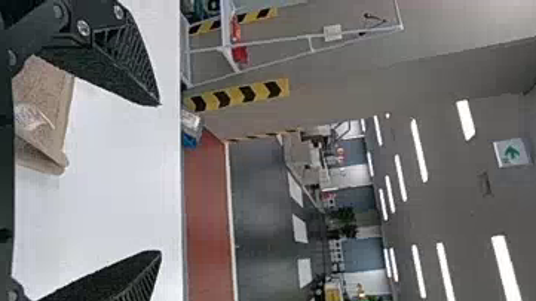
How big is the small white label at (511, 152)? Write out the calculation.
Real size ≈ 23.5 cm
Opposite edges: (497, 155), (526, 150)
Size in pixels = √((526 - 497)² + (155 - 150)²) = 29 px
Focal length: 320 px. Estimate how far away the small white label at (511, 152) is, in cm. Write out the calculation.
Distance from the camera = focal length × real size / size in pixels = 320 × 23.5 / 29 = 259.3 cm
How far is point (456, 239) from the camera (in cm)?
507.0
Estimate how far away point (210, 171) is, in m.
2.898
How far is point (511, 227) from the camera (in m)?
3.293
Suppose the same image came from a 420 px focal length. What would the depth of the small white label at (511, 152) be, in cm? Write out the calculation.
Distance from the camera = focal length × real size / size in pixels = 420 × 23.5 / 29 = 340.3 cm
